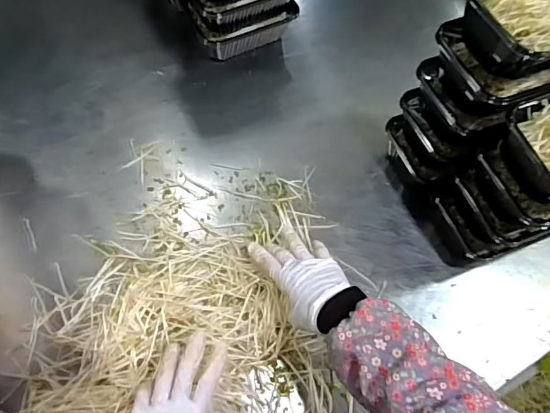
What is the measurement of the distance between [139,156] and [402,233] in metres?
0.414

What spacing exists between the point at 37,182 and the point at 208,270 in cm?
29.0

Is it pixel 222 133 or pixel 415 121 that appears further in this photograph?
pixel 222 133

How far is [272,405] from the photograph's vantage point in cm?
57.2

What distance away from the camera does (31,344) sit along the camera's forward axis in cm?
56.8

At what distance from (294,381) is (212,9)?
0.549 m

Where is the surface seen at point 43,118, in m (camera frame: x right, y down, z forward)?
(-0.373, -0.140, 0.717)

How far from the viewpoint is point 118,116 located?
2.398ft

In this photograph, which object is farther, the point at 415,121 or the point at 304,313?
the point at 415,121

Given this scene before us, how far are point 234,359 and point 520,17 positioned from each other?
0.494 metres

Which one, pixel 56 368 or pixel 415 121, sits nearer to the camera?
pixel 56 368

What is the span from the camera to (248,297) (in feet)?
2.008

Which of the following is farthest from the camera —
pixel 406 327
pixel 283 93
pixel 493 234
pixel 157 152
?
pixel 283 93

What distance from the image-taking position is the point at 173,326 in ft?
1.928

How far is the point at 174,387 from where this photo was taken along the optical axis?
1.600ft

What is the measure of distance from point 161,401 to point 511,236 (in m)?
0.468

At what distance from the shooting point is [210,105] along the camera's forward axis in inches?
30.23

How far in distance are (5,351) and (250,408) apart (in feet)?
1.032

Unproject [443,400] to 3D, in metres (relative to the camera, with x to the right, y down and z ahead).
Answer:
(0.133, 0.156, 0.381)

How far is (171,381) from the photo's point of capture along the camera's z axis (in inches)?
19.36

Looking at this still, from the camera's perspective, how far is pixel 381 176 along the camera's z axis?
74.5 cm

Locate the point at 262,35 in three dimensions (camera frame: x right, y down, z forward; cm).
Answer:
(-2.6, -29.7, 80.2)

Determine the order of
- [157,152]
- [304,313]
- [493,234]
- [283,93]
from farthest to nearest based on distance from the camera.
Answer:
1. [283,93]
2. [157,152]
3. [493,234]
4. [304,313]
